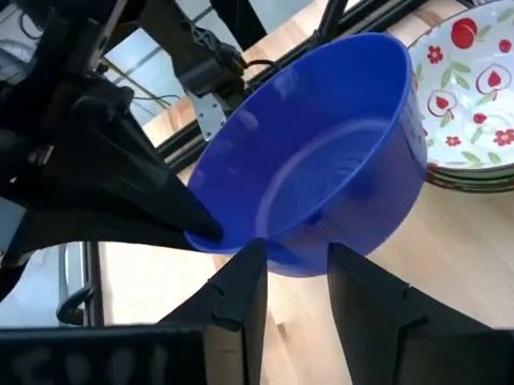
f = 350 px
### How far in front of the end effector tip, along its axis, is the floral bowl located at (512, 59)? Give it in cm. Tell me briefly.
Around 14.5 cm forward.

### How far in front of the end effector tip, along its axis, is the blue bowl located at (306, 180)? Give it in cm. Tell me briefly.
Around 8.6 cm forward.

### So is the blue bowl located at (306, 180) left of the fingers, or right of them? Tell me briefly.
The blue bowl located at (306, 180)? right.

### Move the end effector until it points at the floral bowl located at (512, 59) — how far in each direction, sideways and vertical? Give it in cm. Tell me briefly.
About 14.9 cm right and 6.3 cm up.

